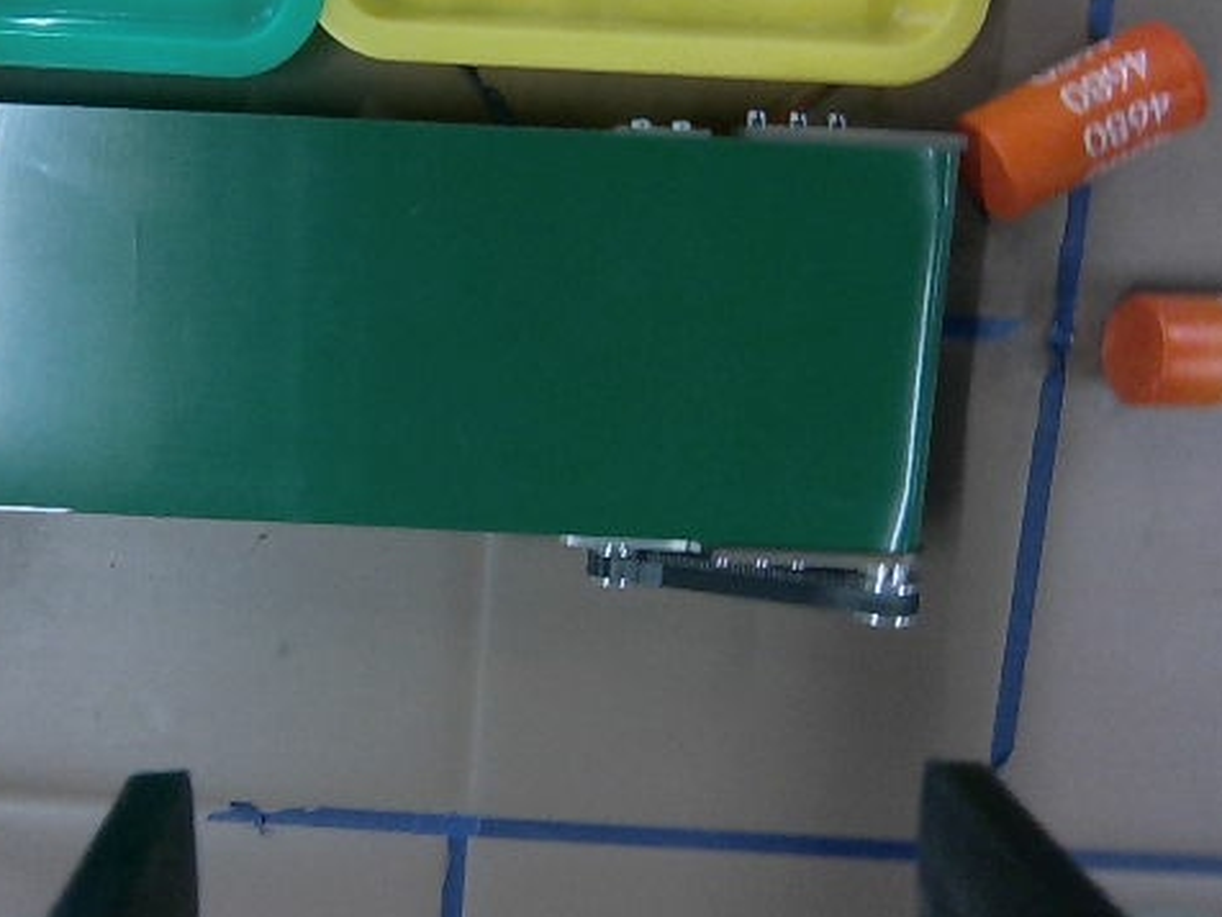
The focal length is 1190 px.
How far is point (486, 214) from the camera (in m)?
0.421
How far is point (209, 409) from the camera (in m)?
0.432
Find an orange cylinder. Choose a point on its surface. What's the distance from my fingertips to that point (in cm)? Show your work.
Where the fingertips would meet: at (552, 800), depth ≈ 16.0 cm
Orange cylinder: at (1133, 91), depth ≈ 43.8 cm
Forward = object depth - fingertip depth = 43.8 - 16.0 = 27.8 cm
Right of the fingertips ≈ 23.4 cm
Down from the fingertips ≈ -15.8 cm
Straight-line distance = √(forward² + right² + down²) = √(27.8² + 23.4² + (-15.8)²) = 39.6 cm
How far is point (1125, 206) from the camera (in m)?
0.489
